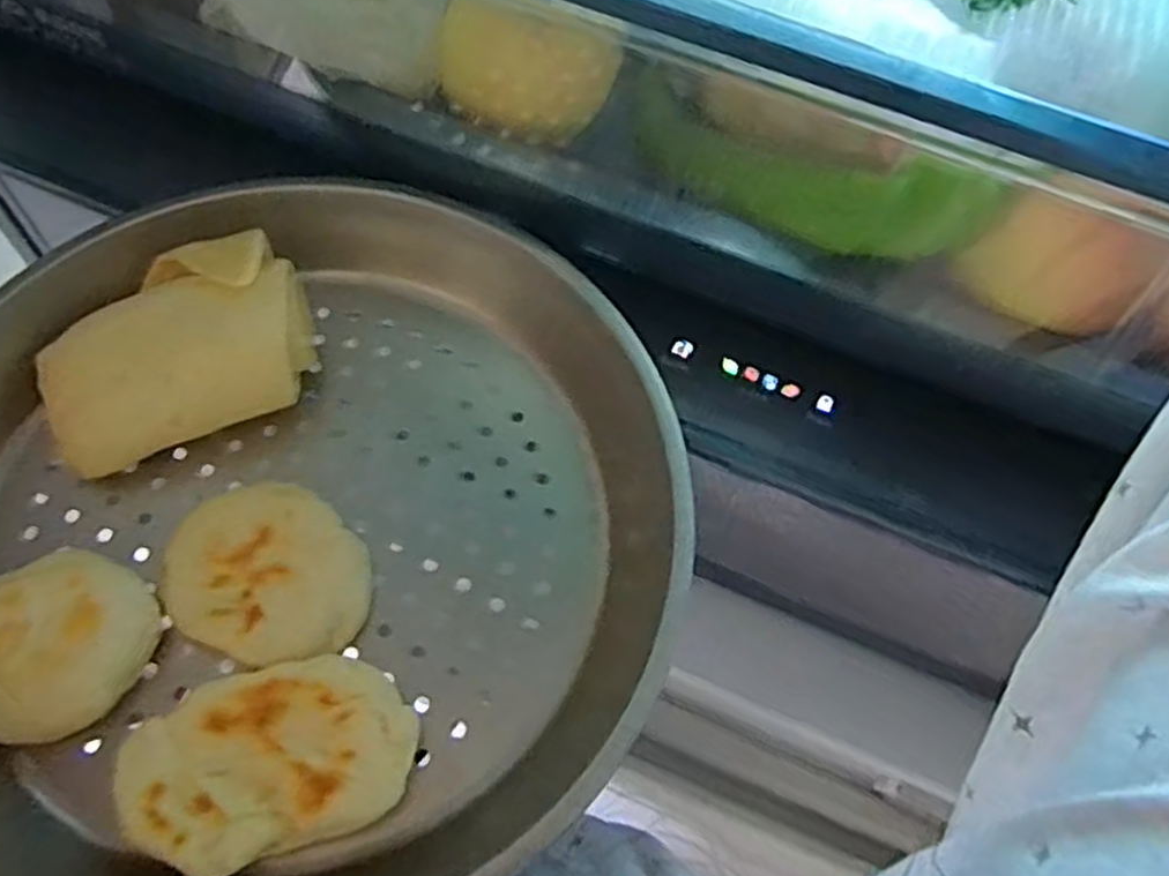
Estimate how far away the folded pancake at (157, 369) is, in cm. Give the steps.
Endpoints: (41, 403), (306, 298)
Physical size ~ 13.2 cm
Size in pixels = sqrt((306 - 41)**2 + (403 - 298)**2) = 285 px
Focal length ~ 850 px
Depth = focal length * physical size / size in pixels = 850 * 13.2 / 285 = 39.4 cm
